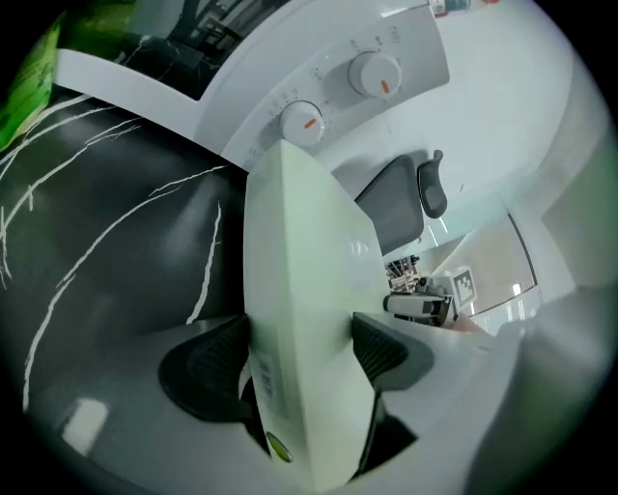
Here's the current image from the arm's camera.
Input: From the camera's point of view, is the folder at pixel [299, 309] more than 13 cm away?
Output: no
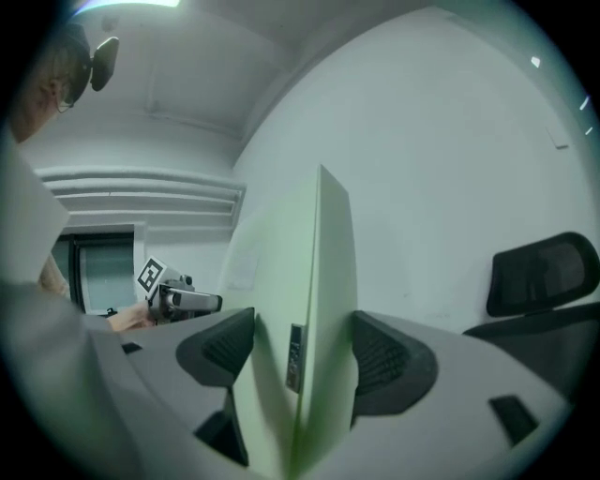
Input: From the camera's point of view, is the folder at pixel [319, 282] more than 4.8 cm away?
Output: yes
